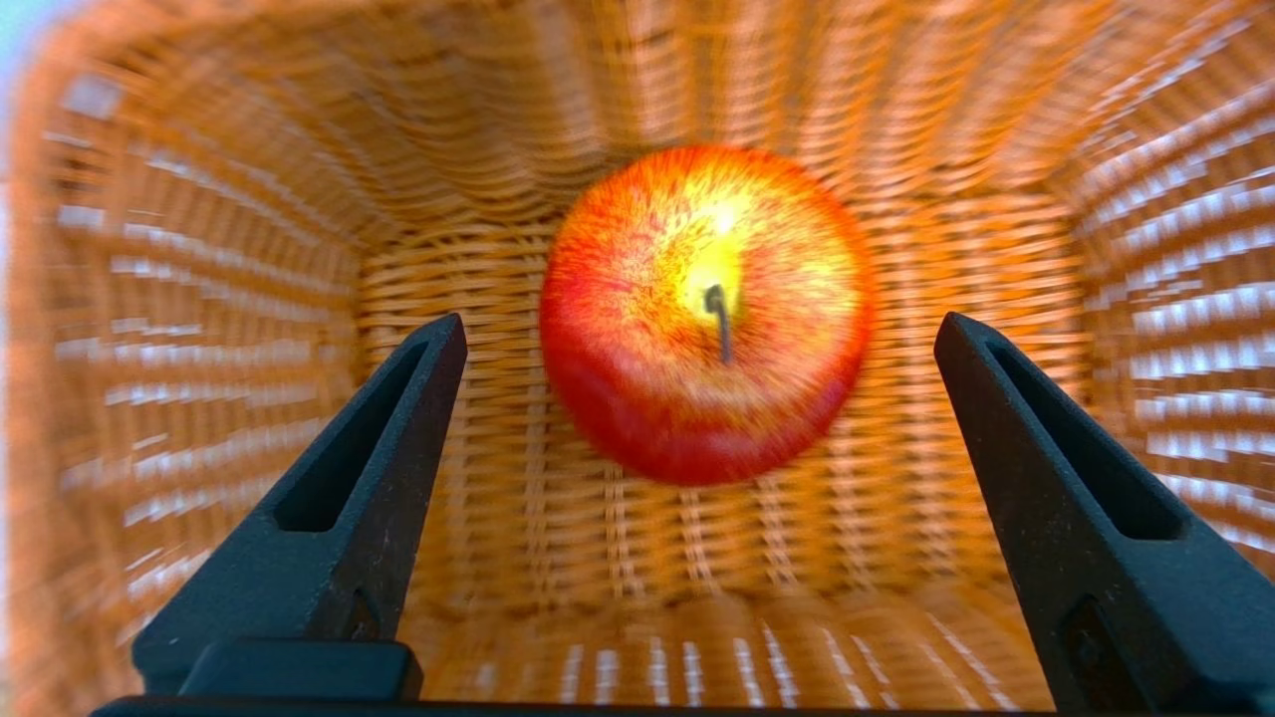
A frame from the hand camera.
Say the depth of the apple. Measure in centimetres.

around 13.2 centimeters

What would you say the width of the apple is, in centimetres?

around 7.0 centimeters

